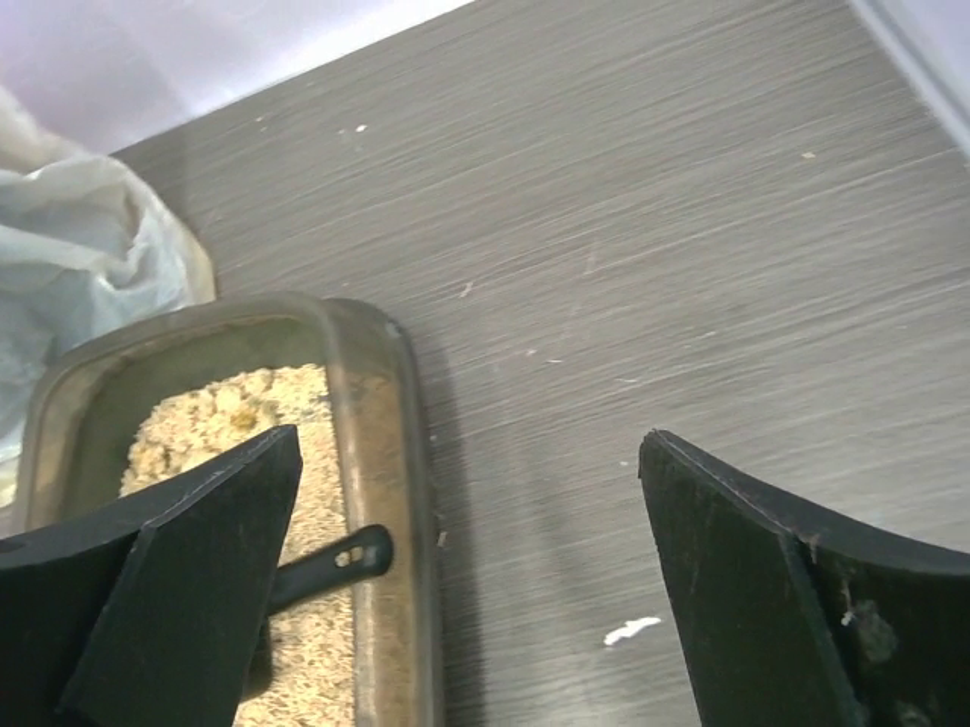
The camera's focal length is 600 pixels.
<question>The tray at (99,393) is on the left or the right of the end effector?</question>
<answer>left</answer>
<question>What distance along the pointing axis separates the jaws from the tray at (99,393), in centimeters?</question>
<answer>approximately 17.5 cm</answer>
